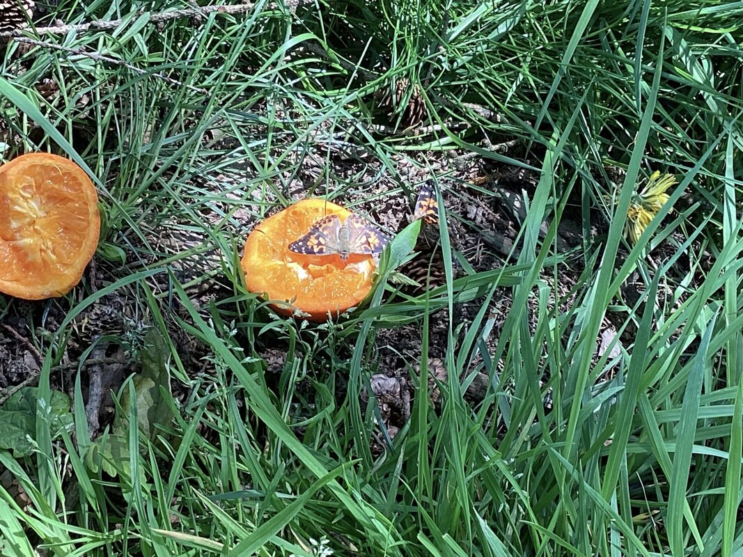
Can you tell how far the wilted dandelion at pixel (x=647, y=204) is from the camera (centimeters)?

48.7 centimeters

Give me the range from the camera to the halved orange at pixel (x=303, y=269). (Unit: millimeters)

456 millimeters

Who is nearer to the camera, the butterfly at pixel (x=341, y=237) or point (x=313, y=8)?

the butterfly at pixel (x=341, y=237)

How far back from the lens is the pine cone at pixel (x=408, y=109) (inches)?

21.2 inches

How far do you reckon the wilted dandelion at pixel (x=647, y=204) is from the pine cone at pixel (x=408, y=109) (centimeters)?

14.8 centimeters

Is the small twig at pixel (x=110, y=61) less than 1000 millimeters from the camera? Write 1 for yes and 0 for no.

1

